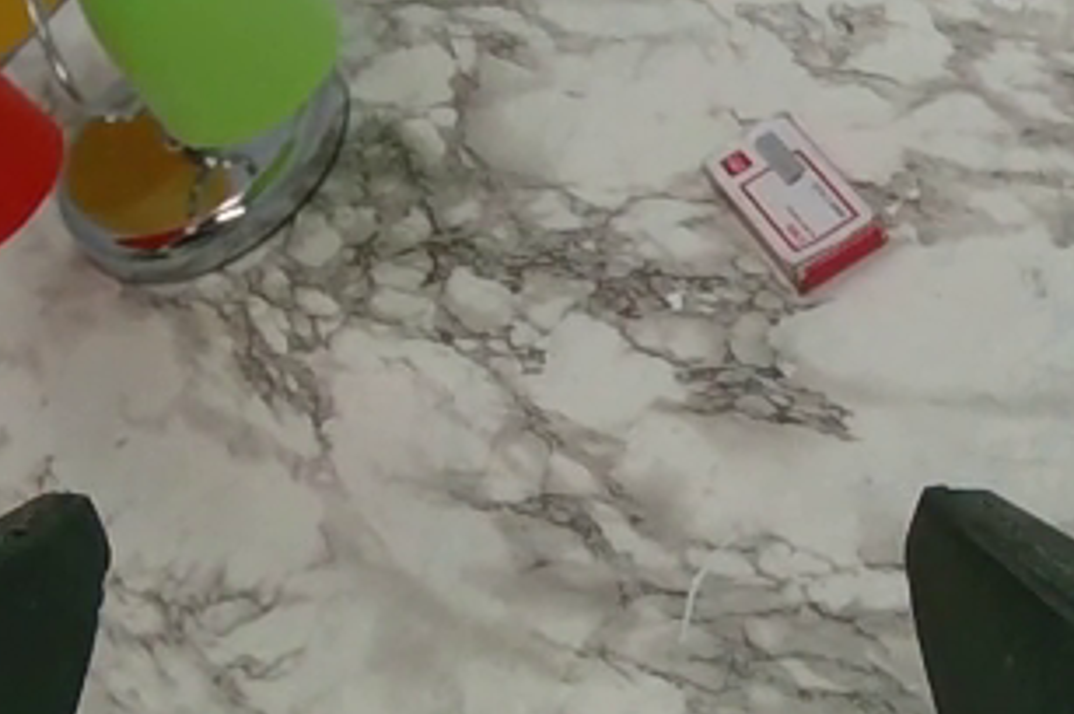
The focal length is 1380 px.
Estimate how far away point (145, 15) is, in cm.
49.0
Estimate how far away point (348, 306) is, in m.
0.57
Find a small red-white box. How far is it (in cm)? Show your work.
Pixel: (806, 215)
Endpoints: (756, 234), (836, 172)
Apparent span = sqrt((836 - 756)**2 + (234 - 172)**2) = 101 px
Physical span ~ 3.7 cm
Depth = focal length * physical span / apparent span = 1380 * 3.7 / 101 = 50.6 cm
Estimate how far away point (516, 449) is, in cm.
50.2
